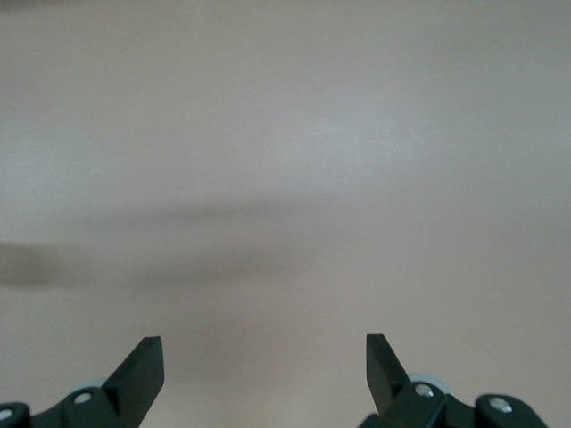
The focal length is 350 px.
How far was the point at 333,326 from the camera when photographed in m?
0.619

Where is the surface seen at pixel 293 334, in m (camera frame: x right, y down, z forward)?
(0.011, 0.215, 0.621)

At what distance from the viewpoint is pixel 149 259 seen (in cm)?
60.6

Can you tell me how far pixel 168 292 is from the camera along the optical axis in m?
0.613

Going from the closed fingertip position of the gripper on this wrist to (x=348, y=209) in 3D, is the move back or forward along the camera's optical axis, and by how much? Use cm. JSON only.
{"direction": "forward", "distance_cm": 42.9}

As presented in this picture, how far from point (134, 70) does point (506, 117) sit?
0.623 m

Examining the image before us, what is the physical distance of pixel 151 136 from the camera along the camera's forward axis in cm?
58.0

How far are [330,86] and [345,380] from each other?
522 millimetres

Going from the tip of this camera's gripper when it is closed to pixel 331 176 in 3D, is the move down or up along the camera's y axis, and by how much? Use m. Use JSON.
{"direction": "up", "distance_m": 0.125}

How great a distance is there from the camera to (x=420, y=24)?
554mm

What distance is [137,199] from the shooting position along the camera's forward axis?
59.3 centimetres

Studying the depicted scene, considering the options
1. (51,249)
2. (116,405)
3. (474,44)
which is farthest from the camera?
(51,249)

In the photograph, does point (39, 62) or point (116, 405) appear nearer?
point (116, 405)

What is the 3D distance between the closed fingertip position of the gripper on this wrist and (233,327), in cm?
48.6

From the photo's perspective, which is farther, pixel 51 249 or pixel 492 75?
pixel 51 249

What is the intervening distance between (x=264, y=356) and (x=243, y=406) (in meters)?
0.108

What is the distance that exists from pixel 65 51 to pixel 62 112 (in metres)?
0.099

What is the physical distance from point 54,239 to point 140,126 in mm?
254

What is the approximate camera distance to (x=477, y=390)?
0.632 metres

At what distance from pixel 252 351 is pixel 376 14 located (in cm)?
61.3

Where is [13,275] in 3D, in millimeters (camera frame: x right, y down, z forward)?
(-490, 107, 612)

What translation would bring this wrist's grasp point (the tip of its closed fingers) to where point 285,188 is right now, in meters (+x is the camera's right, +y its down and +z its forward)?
(0.008, -0.105, 0.425)

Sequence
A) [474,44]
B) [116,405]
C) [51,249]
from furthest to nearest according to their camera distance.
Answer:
1. [51,249]
2. [474,44]
3. [116,405]

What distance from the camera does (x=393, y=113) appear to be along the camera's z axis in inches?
22.52

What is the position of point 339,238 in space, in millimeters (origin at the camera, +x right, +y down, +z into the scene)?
(90, 40, 599)

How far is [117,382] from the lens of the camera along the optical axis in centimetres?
11.4
